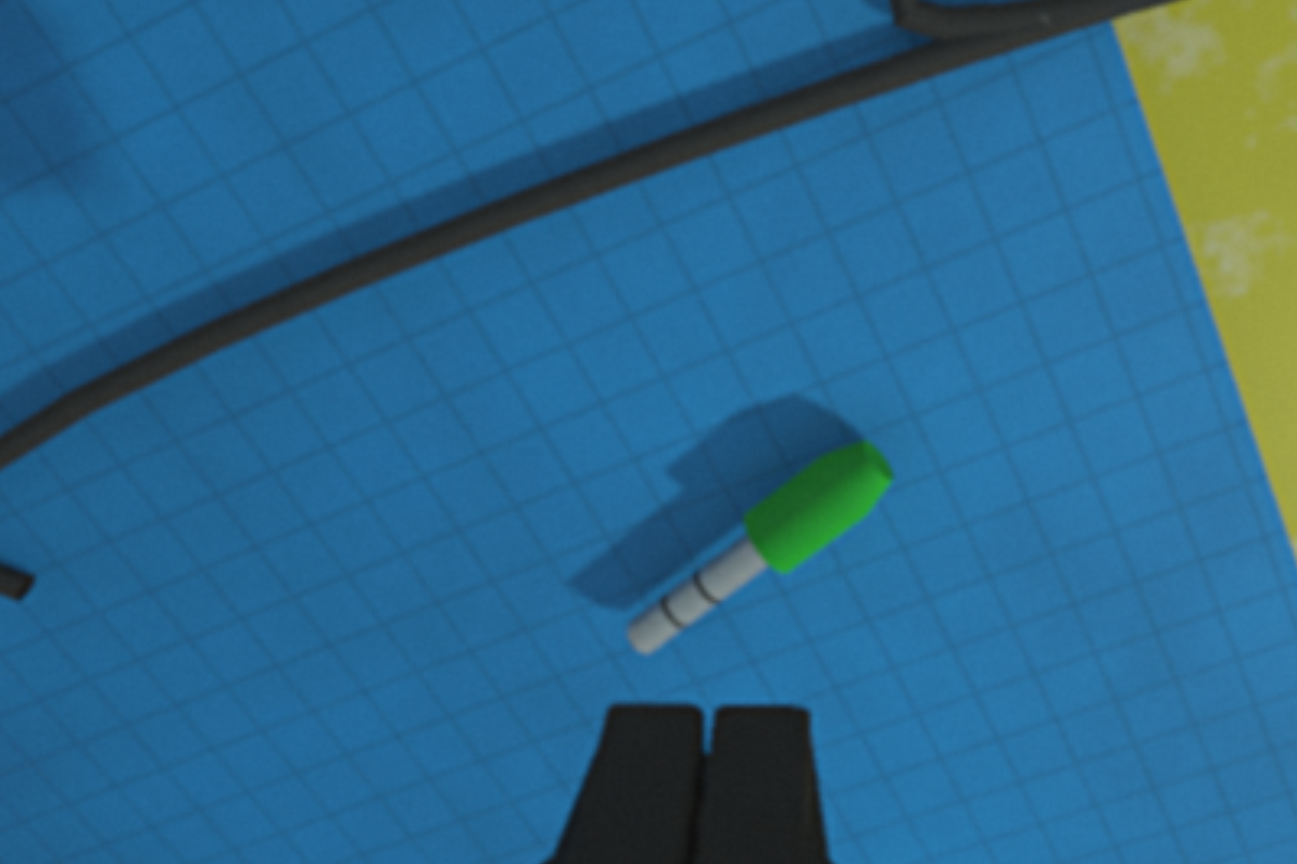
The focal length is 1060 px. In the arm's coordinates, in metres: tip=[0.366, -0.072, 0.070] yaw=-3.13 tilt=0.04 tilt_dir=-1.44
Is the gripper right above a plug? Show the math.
Plug: pixel (773, 536)
Spot straight below the gripper: (754, 454)
Error right in the image ≈ 0.003 m
Error up in the image ≈ -0.008 m
Image right, in the arm's axes = (cos(yaw), sin(yaw)) = (cos(-3.13), sin(-3.13)) = (-1.000, -0.012)
Image up, in the arm's axes = (-sin(yaw), cos(yaw)) = (0.012, -1.000)
Move = error right × image right + error up × image up = 0.003 × (-1.000, -0.012) + (-0.008) × (0.012, -1.000) = (-0.003, 0.008) m
Goal = tip + move = (0.366, -0.072) + (-0.003, 0.008) = (0.363, -0.064) m
Length of the move = √((-0.003)² + 0.008²) = 0.009 m
Lined up (within 0.02 m)? 0.009 < 0.02, so yes
